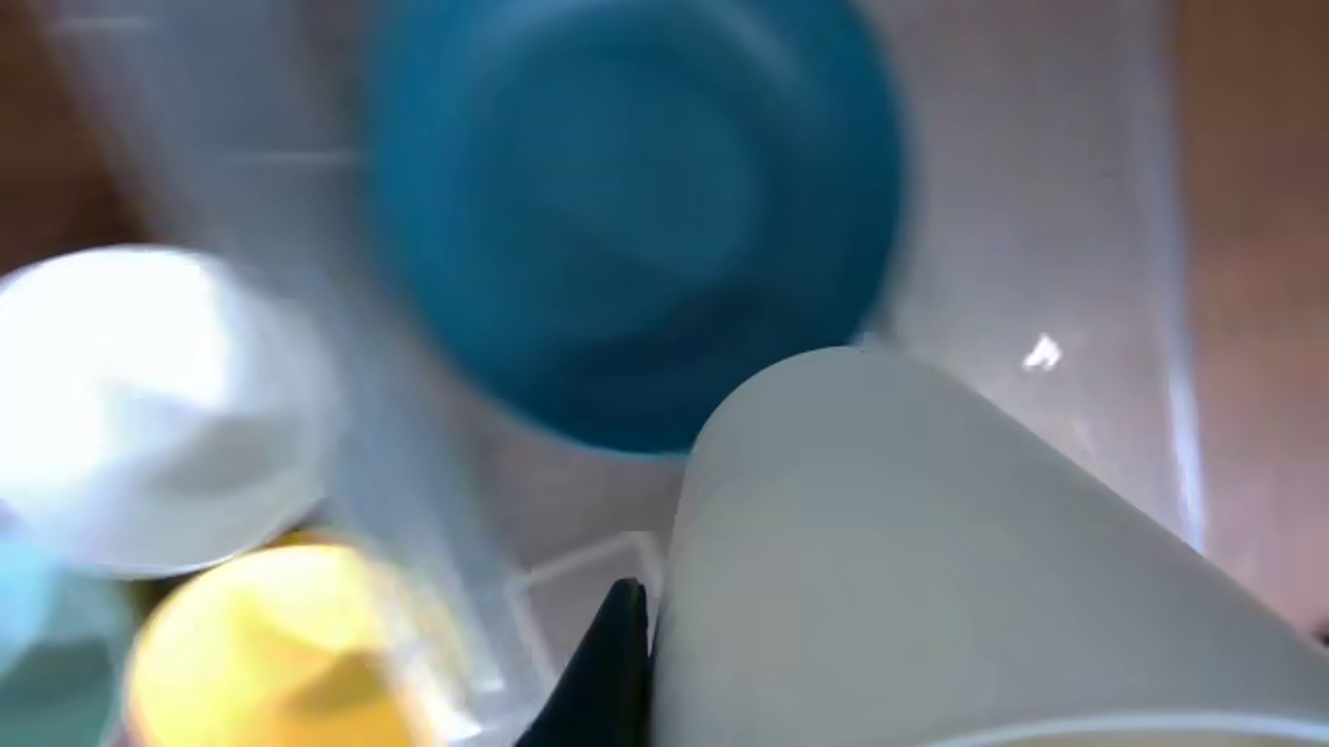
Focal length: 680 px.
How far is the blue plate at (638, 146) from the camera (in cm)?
25.6
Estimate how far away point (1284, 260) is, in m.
0.409
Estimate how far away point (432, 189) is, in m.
0.258
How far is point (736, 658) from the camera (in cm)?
6.3
